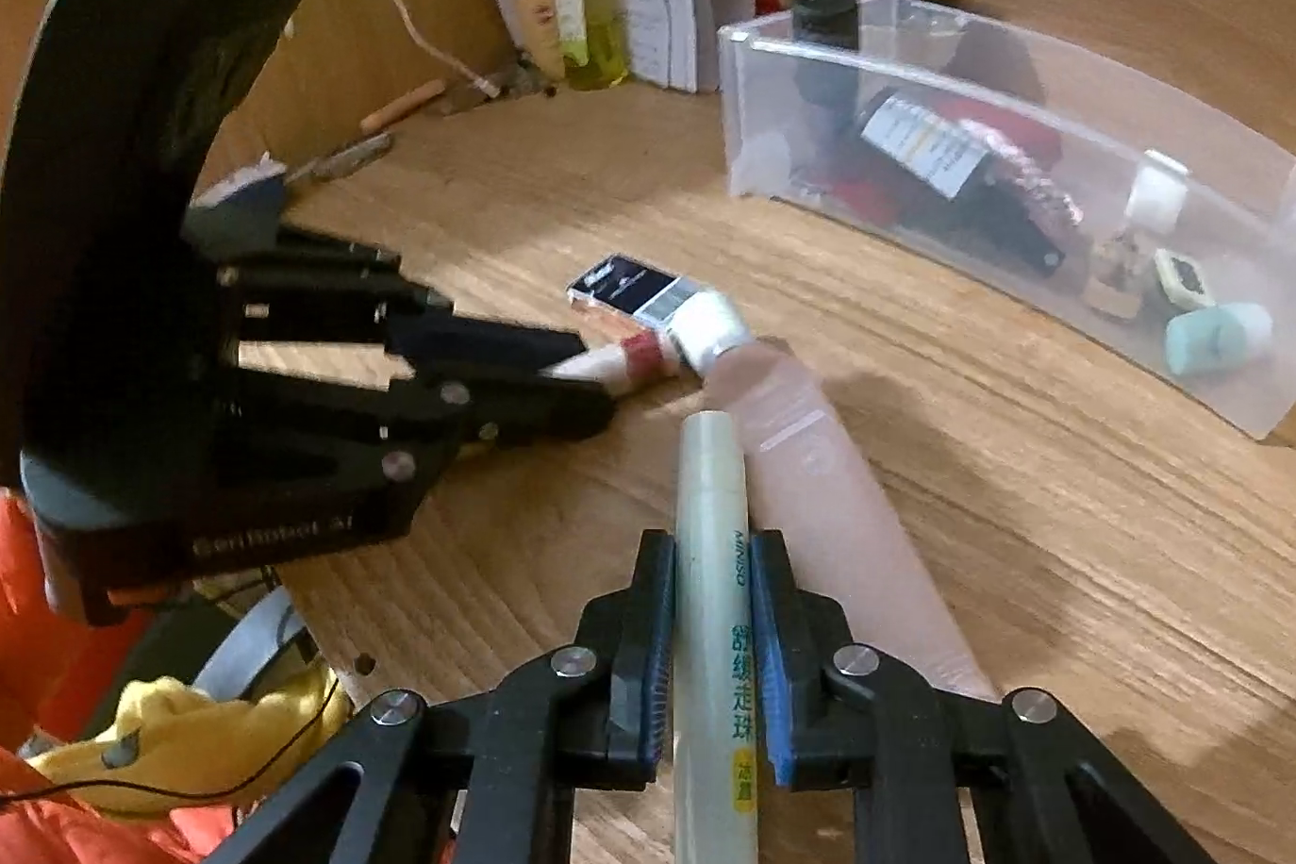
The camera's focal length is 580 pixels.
**Question:** In image coordinates where y increases downward, which object has the smaller y value: the pale green tube or the white cap at (706, 327)?
**Answer:** the white cap

**Question:** If the two were slid sideways, each keeping its distance from the camera, until they overlapped in the picture, which of the white cap at (706, 327) or the pale green tube would be partly hidden?
**Answer:** the white cap

**Question:** If you ran a tape measure from the lens to each object, which of the pale green tube or the white cap at (706, 327) would give the larger reading?
**Answer:** the white cap

